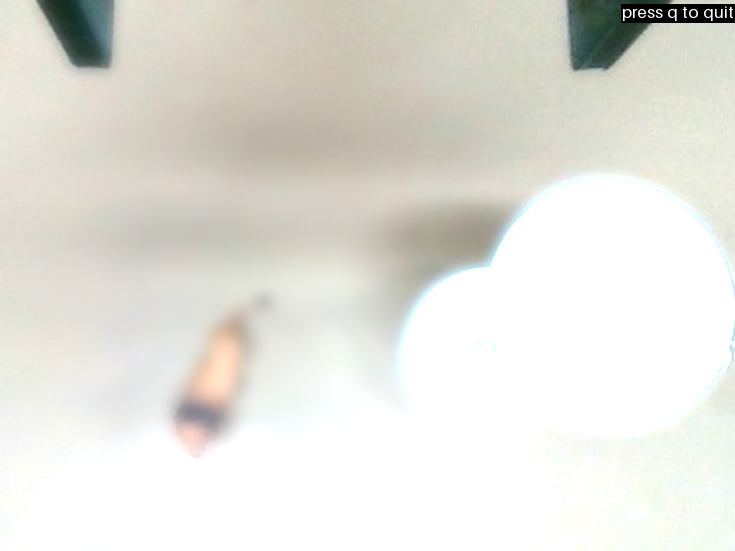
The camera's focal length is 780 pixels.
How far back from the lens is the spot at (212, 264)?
about 0.601 m

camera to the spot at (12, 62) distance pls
about 0.622 m

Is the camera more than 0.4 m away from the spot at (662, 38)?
yes

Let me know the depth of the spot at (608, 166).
about 0.639 m

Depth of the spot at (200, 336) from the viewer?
about 0.590 m

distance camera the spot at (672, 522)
about 0.587 m

